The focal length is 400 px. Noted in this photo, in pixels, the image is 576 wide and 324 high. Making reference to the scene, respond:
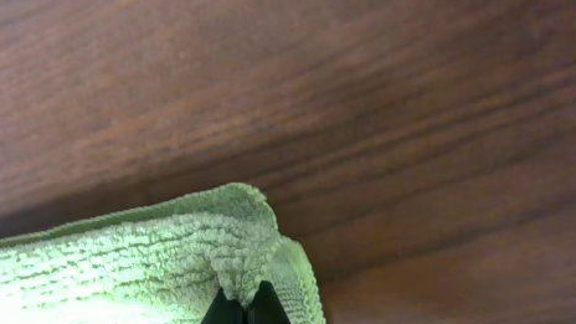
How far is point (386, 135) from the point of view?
0.462 feet

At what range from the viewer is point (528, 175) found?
13.1 centimetres

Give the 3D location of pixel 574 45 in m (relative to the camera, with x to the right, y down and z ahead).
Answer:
(0.088, -0.036, 0.135)

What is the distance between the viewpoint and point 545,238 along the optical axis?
0.13 m

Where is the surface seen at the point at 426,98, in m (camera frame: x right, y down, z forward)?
(0.046, -0.021, 0.141)

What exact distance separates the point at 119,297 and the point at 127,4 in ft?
0.40

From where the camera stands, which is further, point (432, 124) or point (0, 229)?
point (0, 229)

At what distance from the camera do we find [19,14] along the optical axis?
0.18 m

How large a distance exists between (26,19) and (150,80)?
0.261 ft

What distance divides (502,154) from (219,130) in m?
0.10

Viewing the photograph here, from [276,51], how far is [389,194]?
0.07 meters

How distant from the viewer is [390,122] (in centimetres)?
14.1

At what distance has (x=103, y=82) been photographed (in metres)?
0.17

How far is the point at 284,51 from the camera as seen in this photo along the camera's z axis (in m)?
0.15

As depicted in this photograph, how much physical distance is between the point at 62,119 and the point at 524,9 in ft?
0.59

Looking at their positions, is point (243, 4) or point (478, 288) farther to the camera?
point (243, 4)

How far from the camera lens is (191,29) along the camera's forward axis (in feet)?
0.53

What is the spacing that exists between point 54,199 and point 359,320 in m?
0.13

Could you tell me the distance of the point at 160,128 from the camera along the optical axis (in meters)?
0.16

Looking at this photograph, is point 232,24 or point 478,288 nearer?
point 478,288

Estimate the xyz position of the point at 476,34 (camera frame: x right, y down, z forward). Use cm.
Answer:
(6.2, -4.2, 14.1)
